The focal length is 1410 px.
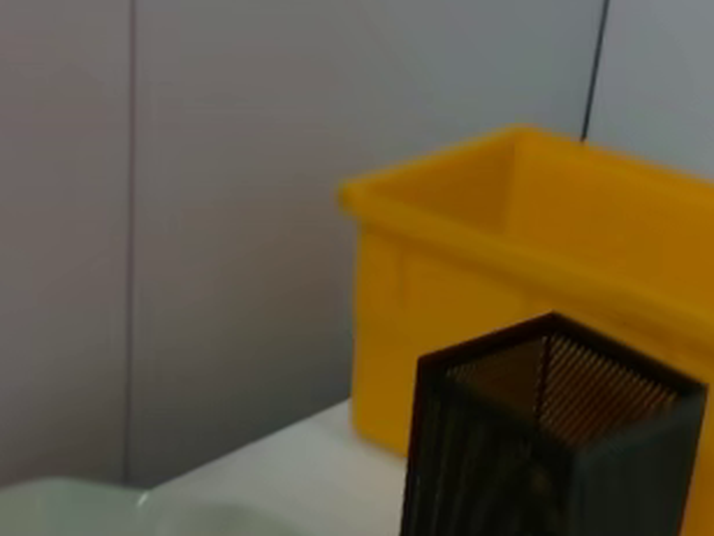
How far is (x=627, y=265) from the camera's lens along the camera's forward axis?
64.0 cm

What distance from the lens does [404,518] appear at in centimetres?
48.2

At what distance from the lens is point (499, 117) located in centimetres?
80.4

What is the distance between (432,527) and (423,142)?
0.314 m

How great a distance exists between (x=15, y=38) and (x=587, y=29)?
17.12 inches

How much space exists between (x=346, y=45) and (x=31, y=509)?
29.2 centimetres

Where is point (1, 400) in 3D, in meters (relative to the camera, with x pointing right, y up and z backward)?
(-0.138, -0.052, -0.562)

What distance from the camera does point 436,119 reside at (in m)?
0.749

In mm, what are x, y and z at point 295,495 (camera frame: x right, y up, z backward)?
(-25, -94, -579)

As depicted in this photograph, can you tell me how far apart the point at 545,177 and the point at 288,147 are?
120 mm

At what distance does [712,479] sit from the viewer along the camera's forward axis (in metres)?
0.506

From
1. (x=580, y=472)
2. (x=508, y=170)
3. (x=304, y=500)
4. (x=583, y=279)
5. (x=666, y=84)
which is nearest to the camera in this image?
(x=580, y=472)

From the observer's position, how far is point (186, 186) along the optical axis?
609 millimetres

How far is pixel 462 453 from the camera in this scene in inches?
17.76

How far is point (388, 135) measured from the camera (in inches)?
28.24

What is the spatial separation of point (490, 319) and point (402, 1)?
0.209 metres

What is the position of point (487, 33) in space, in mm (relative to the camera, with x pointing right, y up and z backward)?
(71, 126, -765)

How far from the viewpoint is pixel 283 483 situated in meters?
0.588

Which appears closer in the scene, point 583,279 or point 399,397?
point 583,279

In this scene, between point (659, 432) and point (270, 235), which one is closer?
point (659, 432)

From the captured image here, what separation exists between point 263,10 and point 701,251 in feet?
0.710

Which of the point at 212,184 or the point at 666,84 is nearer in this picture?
the point at 212,184

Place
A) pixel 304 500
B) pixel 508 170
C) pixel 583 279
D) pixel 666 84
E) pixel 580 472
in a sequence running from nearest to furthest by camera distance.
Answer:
1. pixel 580 472
2. pixel 583 279
3. pixel 304 500
4. pixel 508 170
5. pixel 666 84
